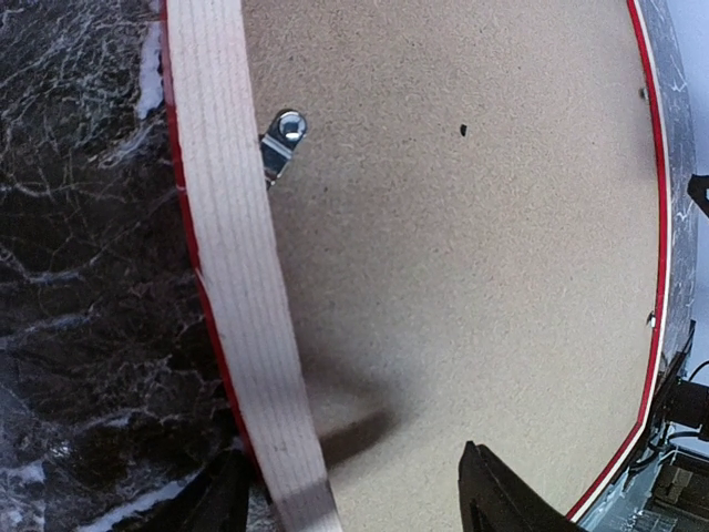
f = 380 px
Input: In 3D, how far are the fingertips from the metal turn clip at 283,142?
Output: approx 0.086 metres
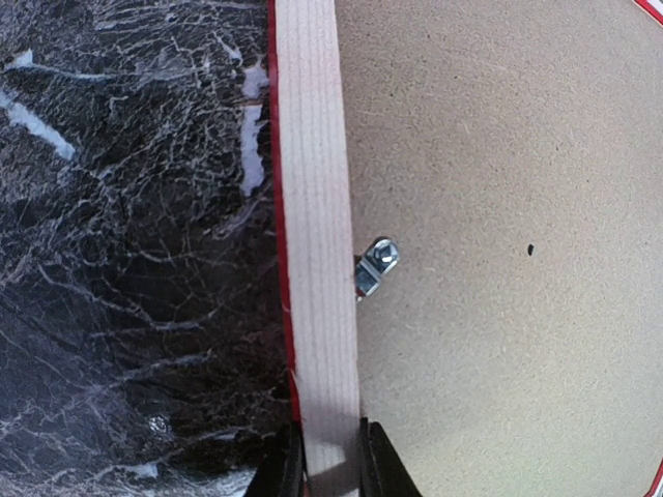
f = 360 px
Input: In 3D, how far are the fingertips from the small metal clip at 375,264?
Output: approx 0.051 metres
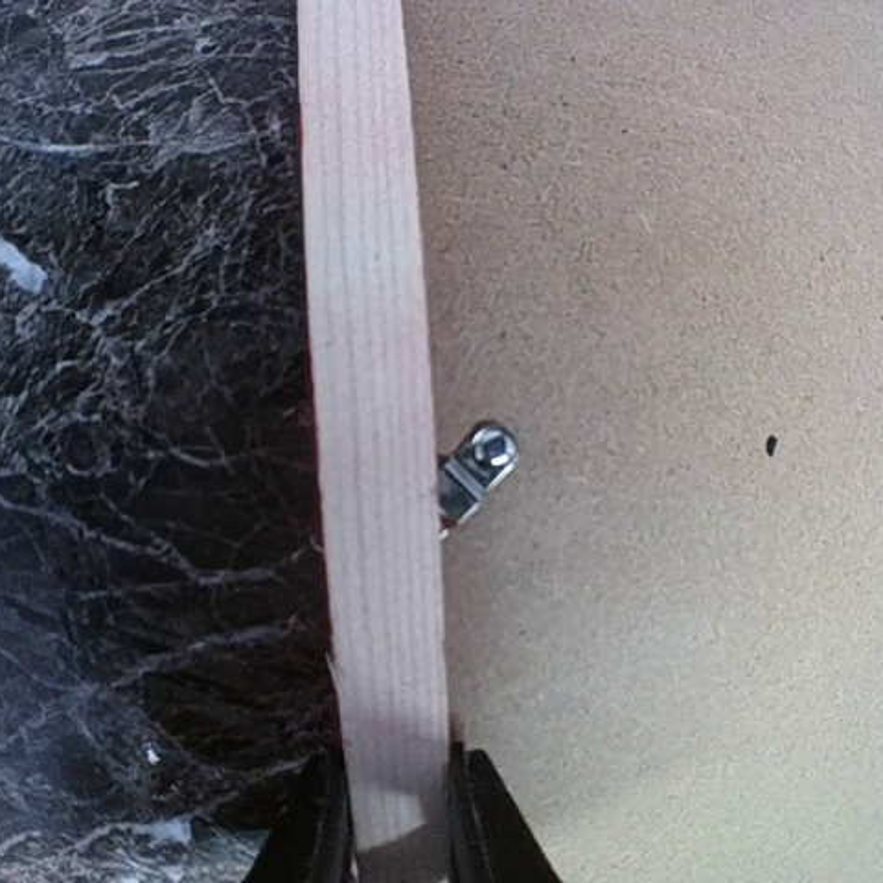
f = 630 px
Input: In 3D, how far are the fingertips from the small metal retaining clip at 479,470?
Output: approx 0.051 metres
